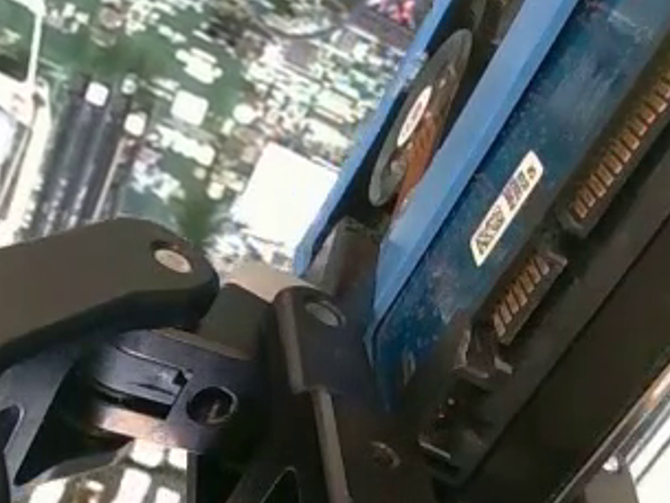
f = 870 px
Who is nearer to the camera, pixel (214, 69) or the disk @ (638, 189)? The disk @ (638, 189).
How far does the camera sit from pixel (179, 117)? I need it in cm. About 43.0 cm.
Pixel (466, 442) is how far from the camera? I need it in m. About 0.107 m.
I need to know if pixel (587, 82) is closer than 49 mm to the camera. No.
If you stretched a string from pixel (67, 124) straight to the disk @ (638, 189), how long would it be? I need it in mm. About 377 mm.
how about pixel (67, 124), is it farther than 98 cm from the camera No.
